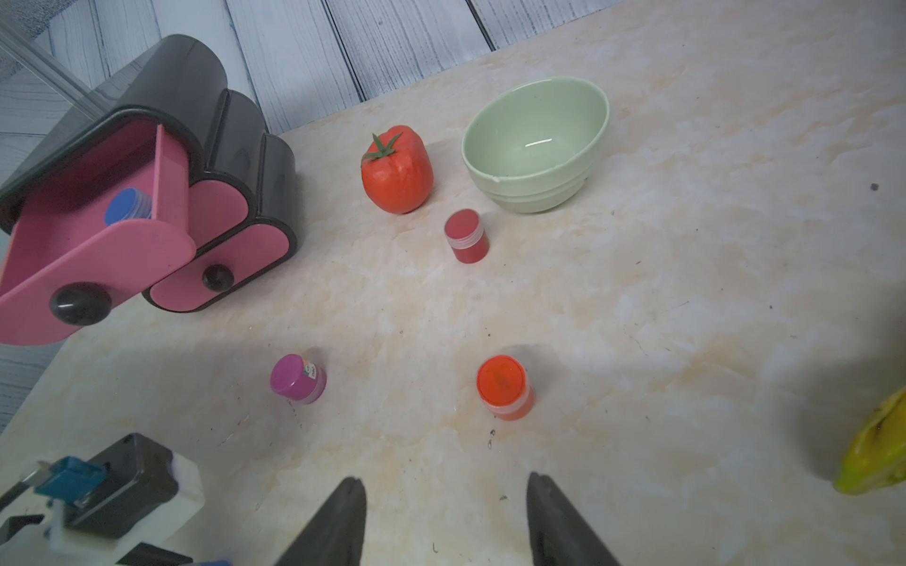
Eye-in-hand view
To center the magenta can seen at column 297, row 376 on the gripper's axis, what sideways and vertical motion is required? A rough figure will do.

The gripper should go 12 centimetres left and 8 centimetres down.

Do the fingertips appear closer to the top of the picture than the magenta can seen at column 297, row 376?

No.

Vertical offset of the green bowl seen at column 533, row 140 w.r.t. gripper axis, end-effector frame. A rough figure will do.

8 centimetres up in the tool frame.

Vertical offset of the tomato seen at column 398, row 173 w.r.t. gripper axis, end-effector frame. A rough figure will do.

5 centimetres up in the tool frame.

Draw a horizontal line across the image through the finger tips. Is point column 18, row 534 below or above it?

In the image, point column 18, row 534 is below the finger tips.

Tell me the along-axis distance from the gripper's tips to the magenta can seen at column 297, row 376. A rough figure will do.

The magenta can seen at column 297, row 376: 14 centimetres.

